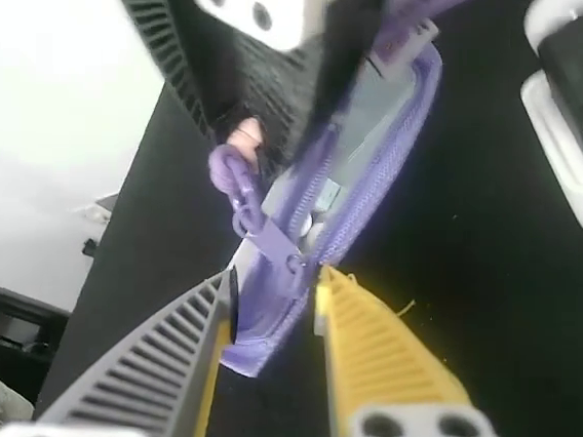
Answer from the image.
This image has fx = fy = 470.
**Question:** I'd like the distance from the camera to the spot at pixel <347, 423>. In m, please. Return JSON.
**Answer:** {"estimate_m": 0.078}

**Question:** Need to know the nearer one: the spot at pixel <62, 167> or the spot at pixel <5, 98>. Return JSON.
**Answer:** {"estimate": "spot at pixel <5, 98>"}

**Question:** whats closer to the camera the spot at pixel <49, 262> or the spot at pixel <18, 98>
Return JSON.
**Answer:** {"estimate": "spot at pixel <18, 98>"}

